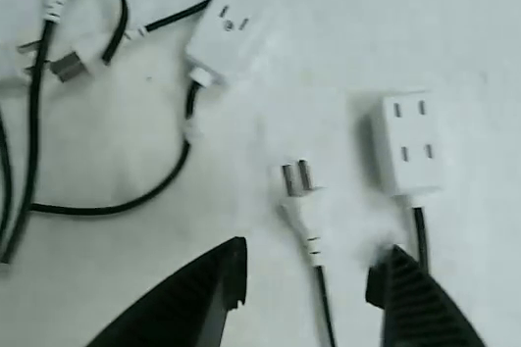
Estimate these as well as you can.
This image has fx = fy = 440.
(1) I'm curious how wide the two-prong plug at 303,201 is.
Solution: 1.9 cm
